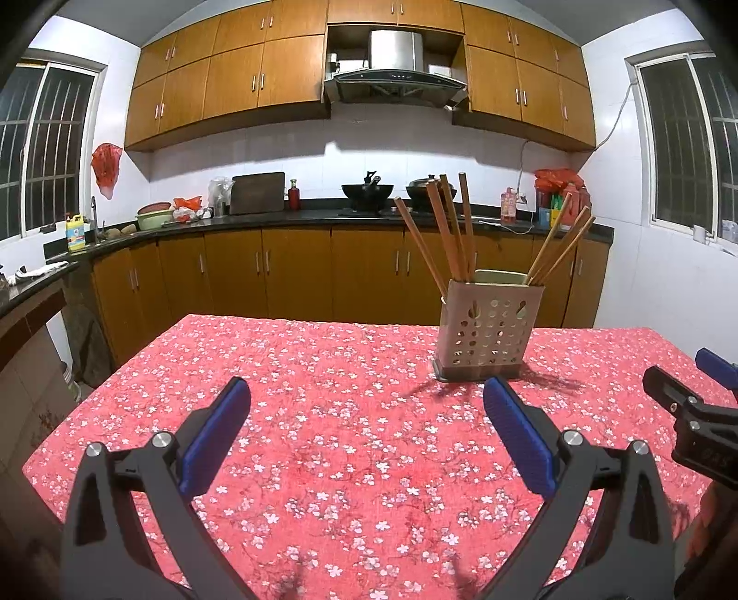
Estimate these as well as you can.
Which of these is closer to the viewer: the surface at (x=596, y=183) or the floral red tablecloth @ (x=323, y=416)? the floral red tablecloth @ (x=323, y=416)
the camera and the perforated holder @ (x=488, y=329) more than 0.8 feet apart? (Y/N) Y
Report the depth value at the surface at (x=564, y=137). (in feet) roughly 4.7 feet
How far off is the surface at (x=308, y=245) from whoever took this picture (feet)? roughly 4.7 feet
